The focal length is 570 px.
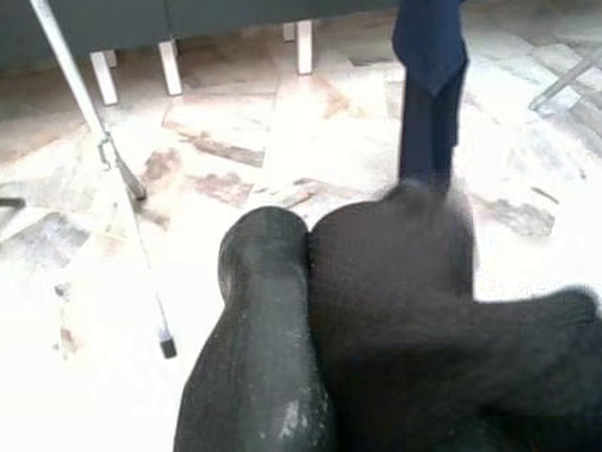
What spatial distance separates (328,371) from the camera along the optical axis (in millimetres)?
72

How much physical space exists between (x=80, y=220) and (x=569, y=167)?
110.7 cm

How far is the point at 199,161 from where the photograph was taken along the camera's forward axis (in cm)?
138.2

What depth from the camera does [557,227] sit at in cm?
117.5

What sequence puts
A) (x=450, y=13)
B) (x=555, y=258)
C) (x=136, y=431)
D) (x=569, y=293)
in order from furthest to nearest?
(x=555, y=258) > (x=136, y=431) > (x=450, y=13) > (x=569, y=293)

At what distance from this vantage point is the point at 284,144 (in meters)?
1.42

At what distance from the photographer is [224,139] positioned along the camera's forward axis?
4.752 ft

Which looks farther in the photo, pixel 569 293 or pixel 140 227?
pixel 140 227

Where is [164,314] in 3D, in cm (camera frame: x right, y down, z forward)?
(-23.5, 15.2, 97.1)

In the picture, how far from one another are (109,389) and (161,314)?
0.15m

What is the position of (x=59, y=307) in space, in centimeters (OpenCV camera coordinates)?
(-46.3, 15.6, 107.0)

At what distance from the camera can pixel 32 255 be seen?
117.2 cm

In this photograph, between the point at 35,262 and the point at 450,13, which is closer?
the point at 450,13

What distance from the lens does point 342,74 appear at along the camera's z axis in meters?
1.66

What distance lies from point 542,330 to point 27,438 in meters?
0.98

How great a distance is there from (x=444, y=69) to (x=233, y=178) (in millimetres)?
725

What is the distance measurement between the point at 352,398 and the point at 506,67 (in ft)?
5.73

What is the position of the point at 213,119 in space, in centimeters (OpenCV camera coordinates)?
(-23.7, -28.5, 151.6)

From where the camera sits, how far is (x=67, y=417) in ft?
2.97

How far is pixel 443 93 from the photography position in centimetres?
78.2

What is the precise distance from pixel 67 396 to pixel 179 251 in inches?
14.02

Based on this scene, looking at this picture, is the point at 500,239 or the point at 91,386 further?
the point at 500,239

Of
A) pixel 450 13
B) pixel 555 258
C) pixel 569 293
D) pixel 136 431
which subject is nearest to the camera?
pixel 569 293
